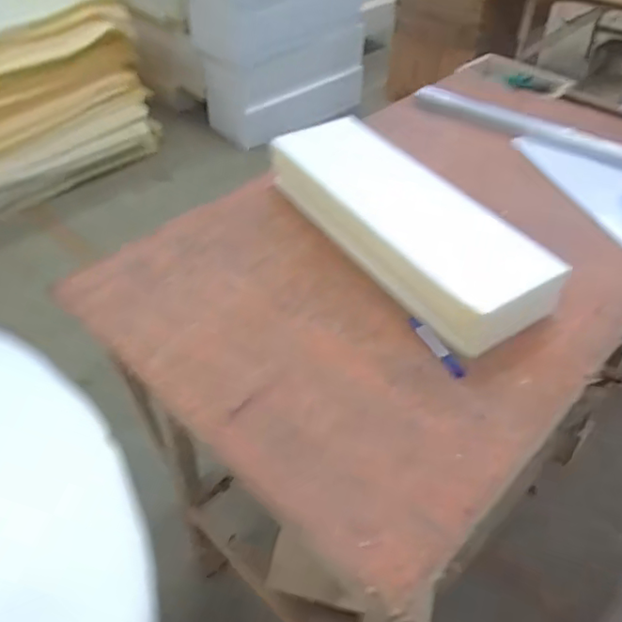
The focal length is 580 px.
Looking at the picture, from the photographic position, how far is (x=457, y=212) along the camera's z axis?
0.99 metres

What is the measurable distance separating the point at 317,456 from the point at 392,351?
0.20m

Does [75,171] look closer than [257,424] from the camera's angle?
No

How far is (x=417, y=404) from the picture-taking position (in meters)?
0.80

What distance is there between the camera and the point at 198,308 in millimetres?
921

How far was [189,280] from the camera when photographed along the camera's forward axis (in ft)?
3.17

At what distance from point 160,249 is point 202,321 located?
0.21 metres

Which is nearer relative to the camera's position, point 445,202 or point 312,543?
point 312,543

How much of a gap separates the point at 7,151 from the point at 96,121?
0.46 meters

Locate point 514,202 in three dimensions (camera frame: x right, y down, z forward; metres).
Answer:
(0.427, -0.228, 1.221)

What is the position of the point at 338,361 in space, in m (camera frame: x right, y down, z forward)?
(0.041, 0.074, 0.861)

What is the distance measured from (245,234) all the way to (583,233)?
638 mm

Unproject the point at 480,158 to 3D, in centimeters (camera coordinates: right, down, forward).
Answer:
(37.7, -33.9, 129.3)

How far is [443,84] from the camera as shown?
5.744ft

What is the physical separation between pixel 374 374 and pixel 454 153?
67.7 cm

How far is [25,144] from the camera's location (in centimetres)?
232.8

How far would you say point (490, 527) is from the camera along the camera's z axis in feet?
3.83

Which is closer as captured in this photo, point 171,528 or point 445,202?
point 445,202

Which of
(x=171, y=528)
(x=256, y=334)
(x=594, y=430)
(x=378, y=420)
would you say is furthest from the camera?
(x=594, y=430)

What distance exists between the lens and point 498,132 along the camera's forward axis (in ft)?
4.33

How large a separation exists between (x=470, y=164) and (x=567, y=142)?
0.712ft

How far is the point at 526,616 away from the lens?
116.7 cm

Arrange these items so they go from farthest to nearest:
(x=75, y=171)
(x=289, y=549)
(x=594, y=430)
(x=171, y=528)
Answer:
(x=75, y=171) → (x=594, y=430) → (x=171, y=528) → (x=289, y=549)
